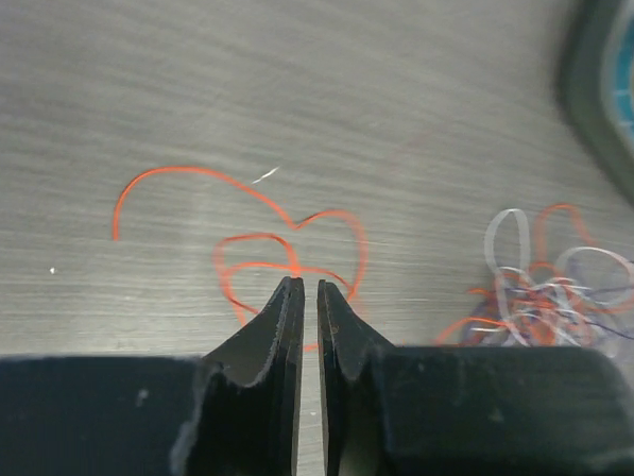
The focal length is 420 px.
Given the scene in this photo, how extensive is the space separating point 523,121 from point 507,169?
0.187 feet

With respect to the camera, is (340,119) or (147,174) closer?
(147,174)

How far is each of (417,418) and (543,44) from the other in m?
0.544

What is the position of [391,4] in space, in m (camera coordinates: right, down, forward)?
(0.065, -0.204, 0.363)

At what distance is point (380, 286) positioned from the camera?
391mm

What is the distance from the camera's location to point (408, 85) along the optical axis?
381 millimetres

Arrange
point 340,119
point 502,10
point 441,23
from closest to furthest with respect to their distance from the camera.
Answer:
point 340,119 → point 441,23 → point 502,10

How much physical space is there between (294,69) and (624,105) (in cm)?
38.9

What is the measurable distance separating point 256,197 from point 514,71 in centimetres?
32.0

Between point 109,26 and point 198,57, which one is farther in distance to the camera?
point 198,57

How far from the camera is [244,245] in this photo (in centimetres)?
32.6

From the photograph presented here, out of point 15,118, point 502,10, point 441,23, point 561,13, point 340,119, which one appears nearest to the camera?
point 15,118

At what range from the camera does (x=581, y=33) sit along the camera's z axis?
18.23 inches

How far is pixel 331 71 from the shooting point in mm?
344

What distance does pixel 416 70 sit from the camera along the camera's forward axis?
0.384 meters

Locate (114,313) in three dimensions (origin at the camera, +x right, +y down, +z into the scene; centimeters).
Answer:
(-14.0, 5.2, 28.7)

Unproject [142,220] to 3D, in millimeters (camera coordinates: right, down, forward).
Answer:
(-121, -12, 289)

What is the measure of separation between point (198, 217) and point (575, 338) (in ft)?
1.703

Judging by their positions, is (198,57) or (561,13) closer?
(198,57)

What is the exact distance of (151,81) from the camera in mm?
282

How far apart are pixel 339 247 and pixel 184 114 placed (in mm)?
164

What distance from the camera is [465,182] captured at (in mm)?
427

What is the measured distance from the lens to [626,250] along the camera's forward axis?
58.7 cm
